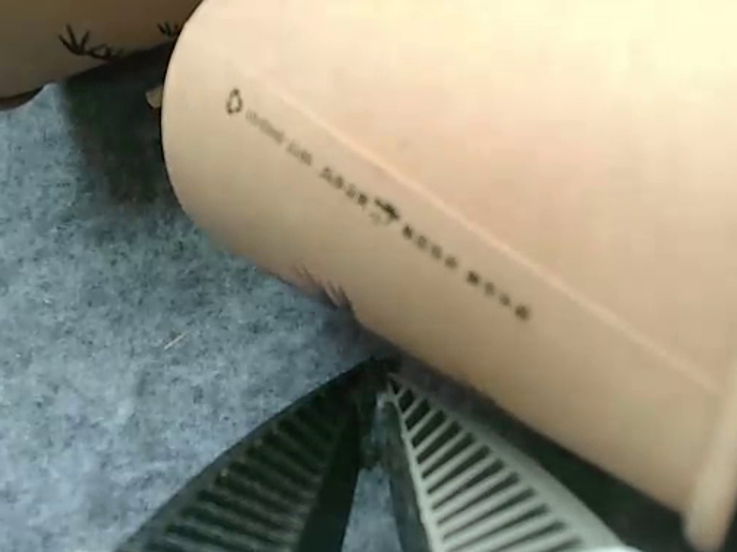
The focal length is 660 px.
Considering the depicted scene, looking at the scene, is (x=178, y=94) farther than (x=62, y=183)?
No

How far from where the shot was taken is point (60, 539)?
0.156m

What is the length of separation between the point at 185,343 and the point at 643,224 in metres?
0.114

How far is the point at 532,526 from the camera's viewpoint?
8.5 cm

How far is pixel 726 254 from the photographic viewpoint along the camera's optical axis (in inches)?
2.43

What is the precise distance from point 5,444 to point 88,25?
0.101 meters

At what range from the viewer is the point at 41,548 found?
158mm

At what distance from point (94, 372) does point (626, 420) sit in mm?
127

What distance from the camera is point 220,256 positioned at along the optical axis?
6.04 inches

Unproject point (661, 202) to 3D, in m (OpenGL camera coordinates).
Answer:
(0.029, 0.007, -0.064)

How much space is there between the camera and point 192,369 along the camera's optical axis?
152 millimetres

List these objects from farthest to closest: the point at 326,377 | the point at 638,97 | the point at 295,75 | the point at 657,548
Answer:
the point at 326,377 > the point at 657,548 > the point at 295,75 > the point at 638,97

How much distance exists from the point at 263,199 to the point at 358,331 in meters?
0.056

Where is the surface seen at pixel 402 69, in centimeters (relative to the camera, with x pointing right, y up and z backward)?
(0.4, 2.5, -7.9)

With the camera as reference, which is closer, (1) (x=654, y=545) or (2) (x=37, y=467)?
(1) (x=654, y=545)

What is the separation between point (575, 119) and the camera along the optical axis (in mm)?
68

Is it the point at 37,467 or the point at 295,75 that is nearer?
the point at 295,75

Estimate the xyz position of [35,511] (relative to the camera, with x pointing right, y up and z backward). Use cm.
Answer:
(-7.8, -5.5, -15.9)

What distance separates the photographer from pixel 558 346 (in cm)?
7.2

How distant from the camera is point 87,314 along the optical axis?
6.30 inches

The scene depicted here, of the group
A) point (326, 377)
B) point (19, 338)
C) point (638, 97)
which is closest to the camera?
point (638, 97)

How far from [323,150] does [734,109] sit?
0.047 meters
